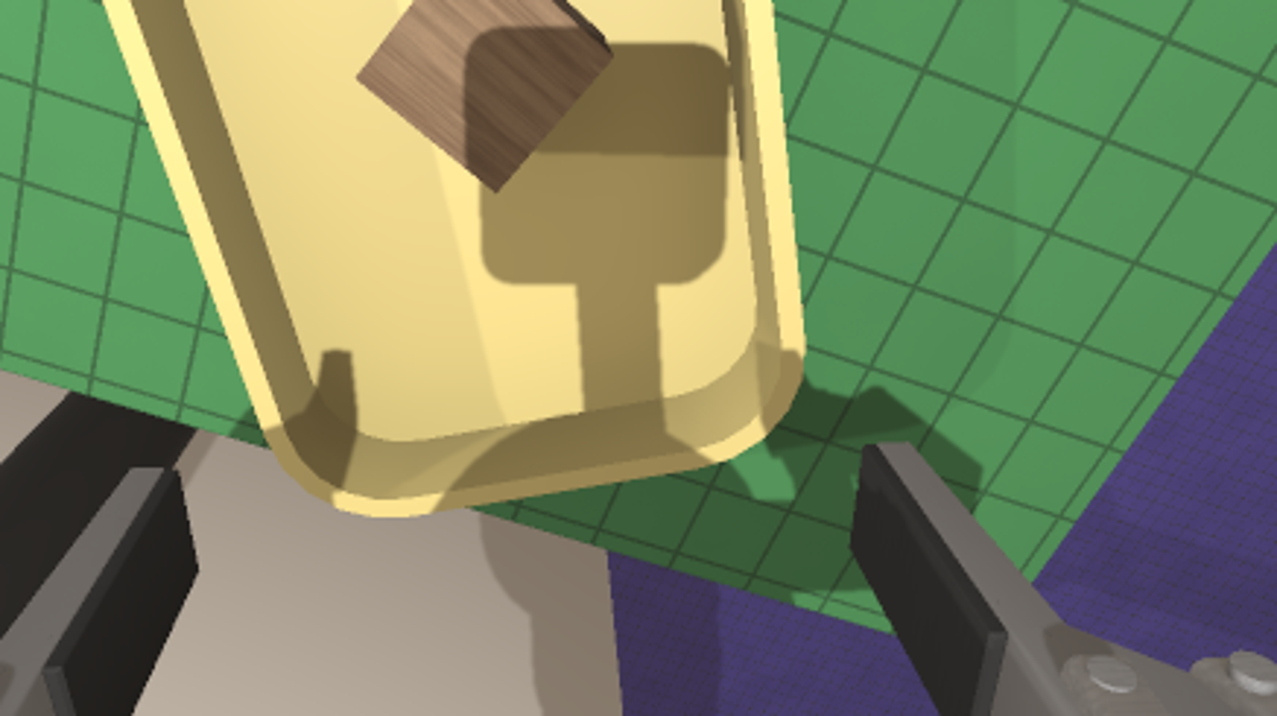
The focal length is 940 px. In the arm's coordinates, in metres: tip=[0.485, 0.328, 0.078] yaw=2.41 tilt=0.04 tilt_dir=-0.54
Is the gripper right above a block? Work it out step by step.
Block: at (486, 59)
Going straight down, the gripper lands at: (533, 199)
Gap right in the image ≈ -0.011 m
Gap up in the image ≈ 0.051 m
Image right, in the arm's axes = (cos(yaw), sin(yaw)) = (cos(2.41), sin(2.41)) = (-0.744, 0.668)
Image up, in the arm's axes = (-sin(yaw), cos(yaw)) = (-0.668, -0.744)
Move = gap right · image right + gap up · image up = -0.011 · (-0.744, 0.668) + 0.051 · (-0.668, -0.744) = (-0.026, -0.045) m
Target = tip + move = (0.485, 0.328) + (-0.026, -0.045) = (0.459, 0.283) m
Length of the move = √((-0.026)² + (-0.045)²) = 0.052 m
Lined up (within 0.02 m)? 0.052 ≥ 0.02, so no
